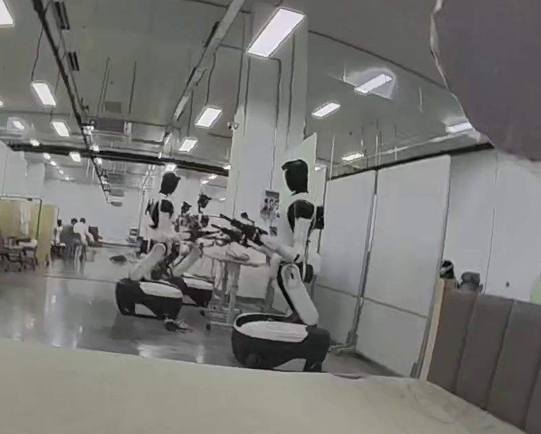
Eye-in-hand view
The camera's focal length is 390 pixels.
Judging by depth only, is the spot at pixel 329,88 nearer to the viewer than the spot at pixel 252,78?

No.

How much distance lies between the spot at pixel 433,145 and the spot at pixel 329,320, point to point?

7.10 meters.

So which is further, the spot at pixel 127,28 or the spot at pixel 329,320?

The spot at pixel 127,28.

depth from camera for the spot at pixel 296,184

3.02 meters.

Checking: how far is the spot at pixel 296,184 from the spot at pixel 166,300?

1.85 meters.

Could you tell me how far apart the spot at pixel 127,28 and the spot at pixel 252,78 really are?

2.79 meters.

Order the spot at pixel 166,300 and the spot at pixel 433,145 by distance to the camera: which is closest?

The spot at pixel 166,300.

